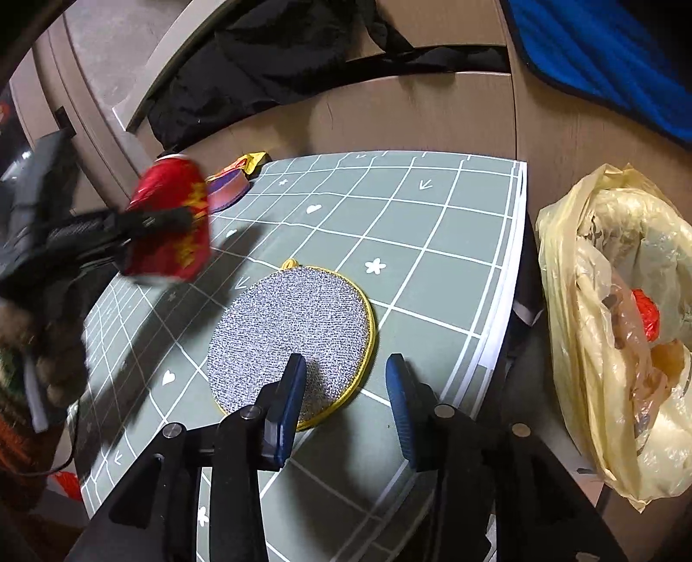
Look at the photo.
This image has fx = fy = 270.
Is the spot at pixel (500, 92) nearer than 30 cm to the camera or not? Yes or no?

Yes

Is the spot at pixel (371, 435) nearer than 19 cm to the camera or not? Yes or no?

Yes

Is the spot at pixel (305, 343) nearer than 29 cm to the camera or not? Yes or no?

Yes

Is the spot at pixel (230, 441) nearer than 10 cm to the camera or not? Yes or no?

Yes

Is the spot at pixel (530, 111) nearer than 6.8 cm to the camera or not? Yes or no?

No

